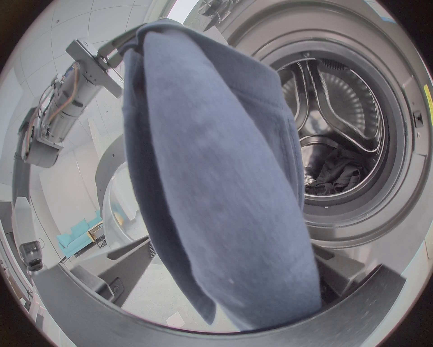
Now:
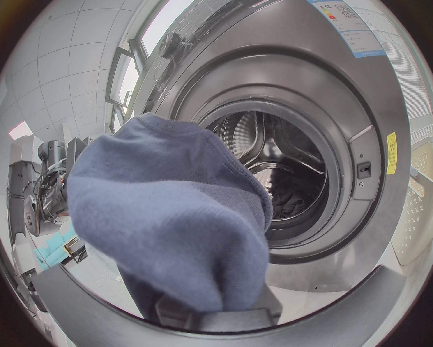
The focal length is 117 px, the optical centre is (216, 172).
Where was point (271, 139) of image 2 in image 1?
[313, 110]
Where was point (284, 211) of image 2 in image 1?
[338, 185]
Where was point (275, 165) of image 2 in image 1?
[319, 140]
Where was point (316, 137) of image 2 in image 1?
moved
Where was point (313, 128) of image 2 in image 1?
moved
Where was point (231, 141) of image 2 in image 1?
hidden
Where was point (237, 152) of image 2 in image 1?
hidden
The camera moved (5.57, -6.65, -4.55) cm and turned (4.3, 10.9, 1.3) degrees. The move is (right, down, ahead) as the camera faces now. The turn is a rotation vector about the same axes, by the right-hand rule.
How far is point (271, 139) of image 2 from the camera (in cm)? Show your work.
Same point in image 1: (313, 110)
Lens distortion: too large to triangulate
Depth by eye: about 39.9 cm
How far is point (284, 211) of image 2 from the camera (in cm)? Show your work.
Same point in image 1: (338, 185)
Lens distortion: too large to triangulate
Depth by eye: about 29.6 cm
